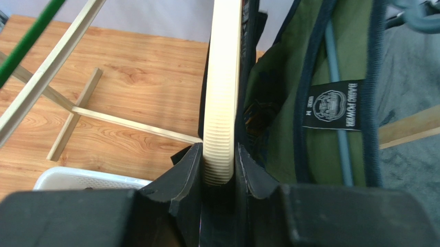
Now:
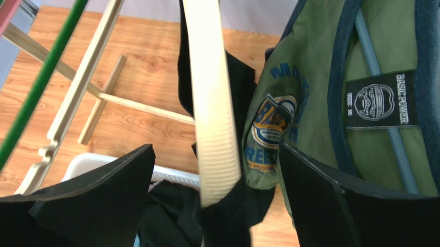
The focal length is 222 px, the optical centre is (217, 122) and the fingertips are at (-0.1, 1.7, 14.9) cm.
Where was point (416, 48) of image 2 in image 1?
[367, 61]
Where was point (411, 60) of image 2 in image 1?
[362, 71]
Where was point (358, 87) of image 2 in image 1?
[319, 92]
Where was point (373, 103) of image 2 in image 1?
[328, 107]
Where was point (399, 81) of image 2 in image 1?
[350, 89]
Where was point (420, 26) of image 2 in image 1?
[371, 41]
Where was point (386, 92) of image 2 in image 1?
[340, 98]
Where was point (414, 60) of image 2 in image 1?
[364, 71]
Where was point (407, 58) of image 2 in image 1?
[359, 69]
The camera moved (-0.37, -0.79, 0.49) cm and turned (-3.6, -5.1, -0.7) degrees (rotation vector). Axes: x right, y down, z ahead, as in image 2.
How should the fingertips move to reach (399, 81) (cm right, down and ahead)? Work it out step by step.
Match in image 1: (350, 89)
Lens distortion: too large to triangulate
Depth by eye ≈ 14.9 cm
Right of the camera ≈ 12.4 cm
Down from the camera ≈ -2.8 cm
From the fingertips = (right, down, depth) − fingertips = (12.4, -2.8, 14.9) − (-0.1, 1.7, 14.9) = (12.5, -4.5, 0.0) cm
Between the fingers? no
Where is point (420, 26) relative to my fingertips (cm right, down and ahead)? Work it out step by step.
Match in image 1: (371, 41)
Lens distortion: small
Without the rotation = (371, 41) rotated by (3.6, 5.1, 0.7) degrees = (408, 21)
Shift in x = 408 − 420 = -12 px
Pixels from centre = 408 − 217 = 191 px
Depth = (focal length × move right − pixels from centre × move ahead) ÷ shift = (222 × (-0.37) − 191 × 0.49) ÷ (-12) = (-82.14 − 93.59) ÷ (-12) = -175.73 ÷ (-12) = 14.6 cm
Right of the camera ≈ 13.5 cm
Down from the camera ≈ -6.4 cm
From the fingertips = (right, down, depth) − fingertips = (13.5, -6.4, 14.6) − (-0.1, 1.7, 14.9) = (13.6, -8.1, -0.3) cm
Between the fingers? no
